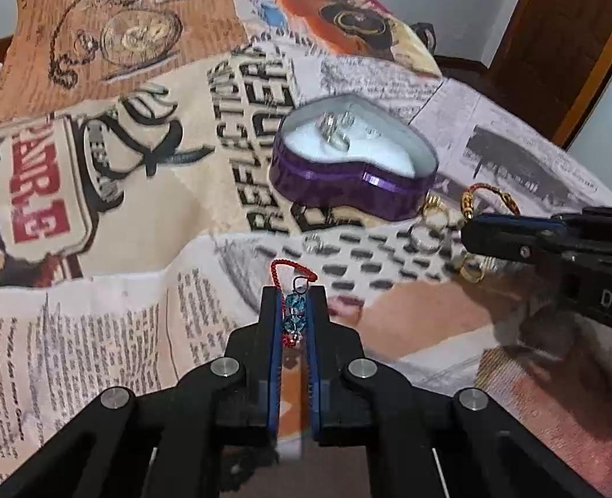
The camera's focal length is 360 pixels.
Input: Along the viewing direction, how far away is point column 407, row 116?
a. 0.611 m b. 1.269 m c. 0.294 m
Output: c
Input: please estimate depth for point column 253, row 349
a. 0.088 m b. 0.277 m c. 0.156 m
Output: a
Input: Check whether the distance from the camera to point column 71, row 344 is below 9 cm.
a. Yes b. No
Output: b
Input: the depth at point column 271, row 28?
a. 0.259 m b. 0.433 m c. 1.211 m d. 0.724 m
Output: b
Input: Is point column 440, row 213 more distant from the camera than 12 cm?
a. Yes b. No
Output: a
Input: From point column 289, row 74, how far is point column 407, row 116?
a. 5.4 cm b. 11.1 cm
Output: b
